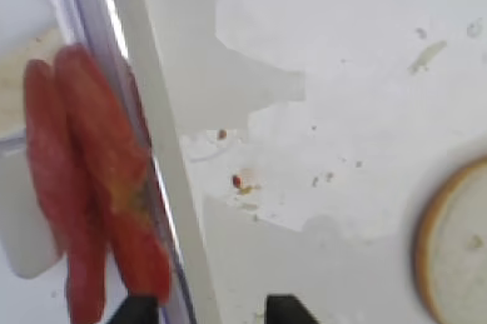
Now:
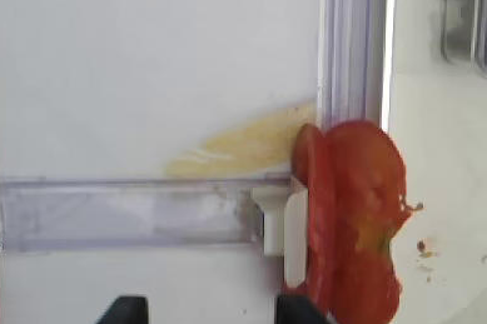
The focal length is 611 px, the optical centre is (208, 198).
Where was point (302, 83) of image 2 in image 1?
[36, 4]
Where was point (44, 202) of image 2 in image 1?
out of view
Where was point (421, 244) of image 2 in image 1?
[235, 179]
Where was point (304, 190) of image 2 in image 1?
[23, 152]
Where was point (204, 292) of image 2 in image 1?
out of view
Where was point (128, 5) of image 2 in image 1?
out of view
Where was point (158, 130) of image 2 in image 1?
out of view
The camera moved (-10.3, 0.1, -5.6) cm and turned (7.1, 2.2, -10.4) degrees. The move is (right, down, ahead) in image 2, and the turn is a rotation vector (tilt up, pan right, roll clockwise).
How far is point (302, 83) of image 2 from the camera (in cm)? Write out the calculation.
In image 1: (36, 4)
Lens distortion: small
With the camera's turn undone = (36, 4) rotated by (-7.1, -2.2, 10.4) degrees = (47, 54)
Parallax in x = 47 - 302 = -255 px
Pixels from centre = 47 - 208 = -161 px
Depth = (focal length * move right - pixels from centre * move ahead) / parallax = (611 * (-10.3) - (-161) * (-5.6)) / (-255) = (-6293.3 - 901.6) / (-255) = -7194.9 / (-255) = 28.2 cm
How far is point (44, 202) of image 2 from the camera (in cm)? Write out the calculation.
In image 1: out of view, so can't triangulate
Estimated depth ≈ 29.1 cm
